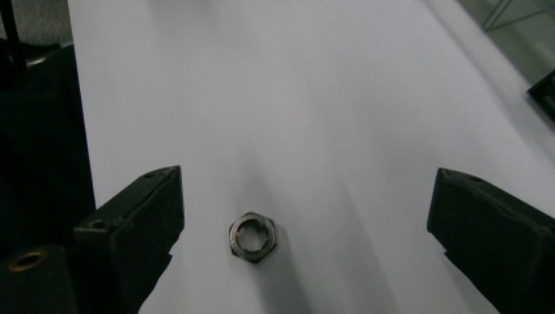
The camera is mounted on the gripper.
[INFO] farther item, the small steel hex nut @ (x=253, y=236) vs point (x=71, y=179): point (x=71, y=179)
[INFO] depth excess of point (x=77, y=169) over point (x=545, y=145): 2.5 inches
[INFO] spatial distance point (x=77, y=169) to the small steel hex nut @ (x=253, y=236): 6.0 inches
[INFO] distance point (x=186, y=232) to point (x=242, y=170): 1.6 inches
[INFO] camera range to point (x=106, y=90): 6.8 inches
[INFO] point (x=545, y=151) camera range: 5.5 inches
[INFO] distance camera to point (x=242, y=170): 5.8 inches
[INFO] range point (x=545, y=145) to point (x=71, y=179): 11.3 inches
